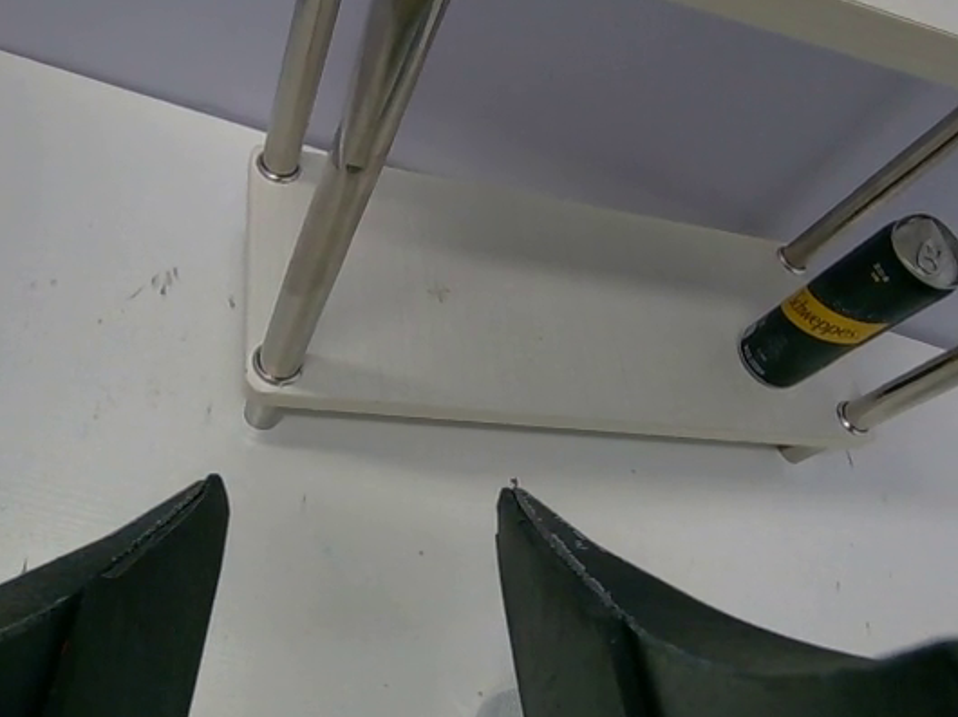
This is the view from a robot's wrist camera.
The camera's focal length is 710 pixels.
1. Is the shelf leg seen at (409,6) to the gripper's left or to its right?
(A) left (B) right
B
2. So is the dark can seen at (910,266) left of the fingers, or right of them?
(A) left (B) right
B
3. how much further does the gripper need to advance to be level with the shelf leg seen at (409,6)
(A) 5.2 centimeters (B) 9.1 centimeters (C) 16.0 centimeters
C
4. How far ahead of the fingertips is the dark can, measured along the gripper's pointing direction?
(A) 70.8 centimeters (B) 26.4 centimeters (C) 115.9 centimeters (D) 43.3 centimeters
B
